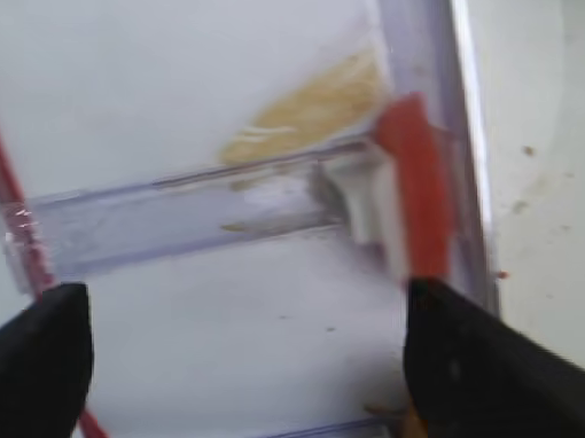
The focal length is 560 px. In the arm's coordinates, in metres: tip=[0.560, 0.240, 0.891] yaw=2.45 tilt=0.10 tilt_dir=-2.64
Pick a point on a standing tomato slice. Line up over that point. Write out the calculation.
Standing tomato slice: pixel (418, 195)
Going straight down, the gripper lands at: (235, 181)
Gap right in the image ~ 0.057 m
Gap up in the image ~ 0.010 m (as if seen from straight overhead; perspective puts the point's pixel below the landing spot)
Image right, in the arm's axes = (cos(yaw), sin(yaw)) = (cos(2.45), sin(2.45)) = (-0.770, 0.638)
Image up, in the arm's axes = (-sin(yaw), cos(yaw)) = (-0.638, -0.770)
Move = gap right * image right + gap up * image up = 0.057 * (-0.770, 0.638) + 0.010 * (-0.638, -0.770) = (-0.050, 0.029) m
New position = tip + move = (0.560, 0.240) + (-0.050, 0.029) = (0.510, 0.269) m
Distance to move = sqrt((-0.050)**2 + 0.029**2) = 0.058 m
Lined up before moving (within 0.02 m)? 0.058 >= 0.02, so no
